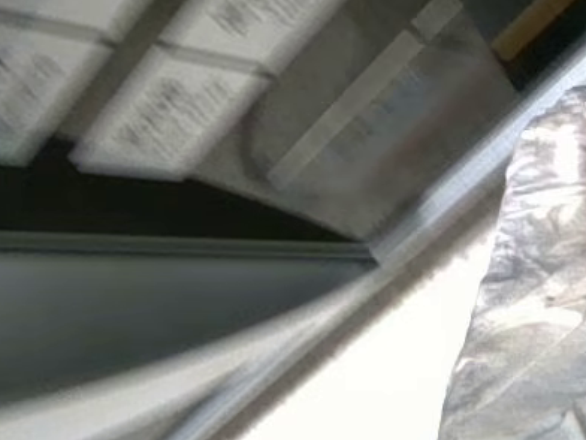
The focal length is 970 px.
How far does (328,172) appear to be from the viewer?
151 mm

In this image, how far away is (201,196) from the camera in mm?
143

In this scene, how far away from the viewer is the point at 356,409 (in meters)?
0.20

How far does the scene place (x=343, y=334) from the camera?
8.23 inches

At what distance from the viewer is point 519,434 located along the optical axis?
0.08 metres

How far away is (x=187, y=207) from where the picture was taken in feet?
0.47

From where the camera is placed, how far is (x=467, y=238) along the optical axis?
0.18 metres
